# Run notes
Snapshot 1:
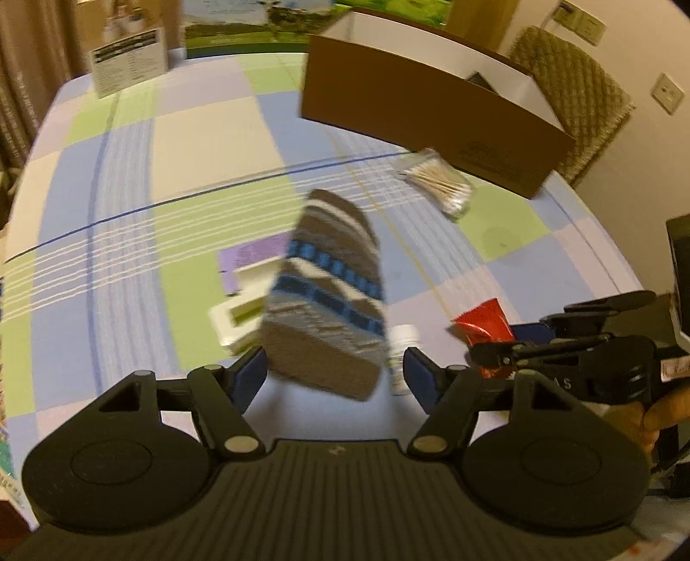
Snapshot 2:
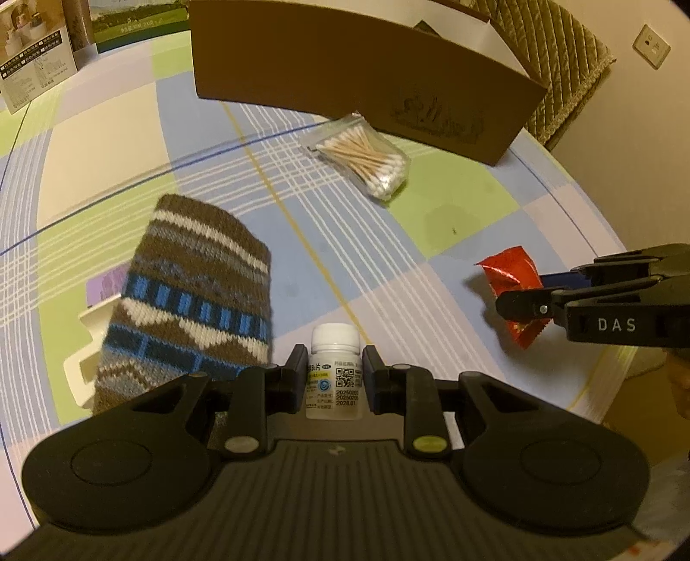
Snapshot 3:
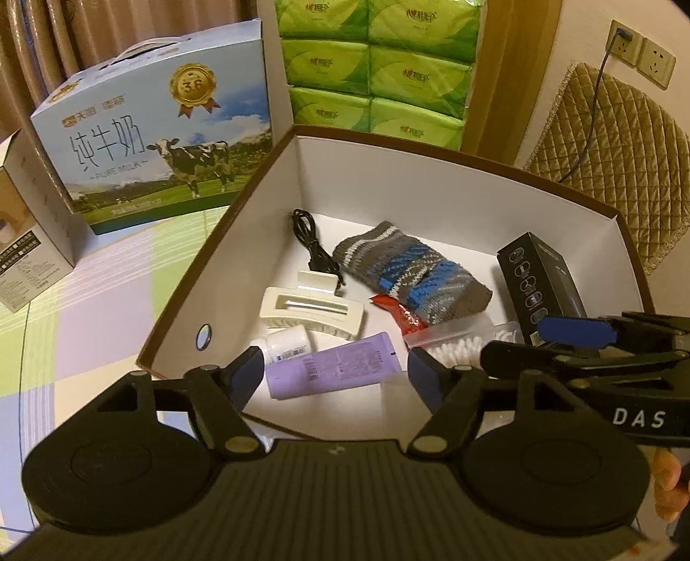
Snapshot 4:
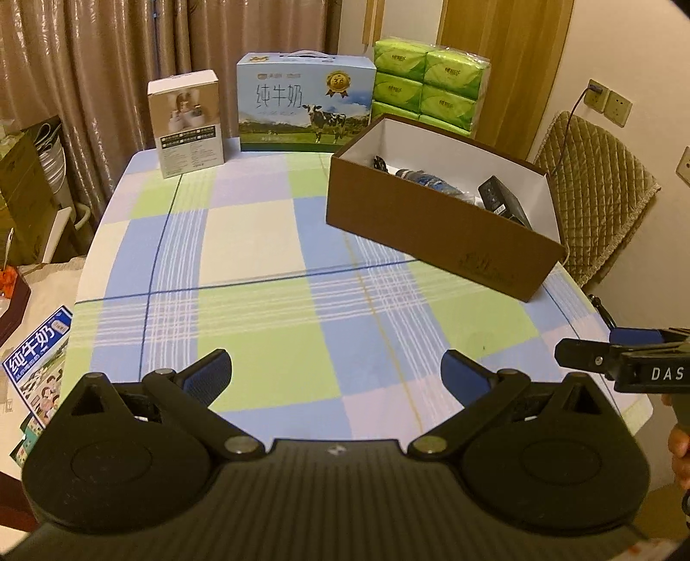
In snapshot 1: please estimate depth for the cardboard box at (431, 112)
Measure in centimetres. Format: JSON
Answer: {"result_cm": 33}
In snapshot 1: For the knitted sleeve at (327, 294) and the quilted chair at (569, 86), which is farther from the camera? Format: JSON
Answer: {"result": "quilted chair"}
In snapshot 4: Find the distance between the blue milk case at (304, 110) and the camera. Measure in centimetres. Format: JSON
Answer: {"result_cm": 59}
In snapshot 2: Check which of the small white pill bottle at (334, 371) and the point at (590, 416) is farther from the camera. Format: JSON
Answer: {"result": "point at (590, 416)"}
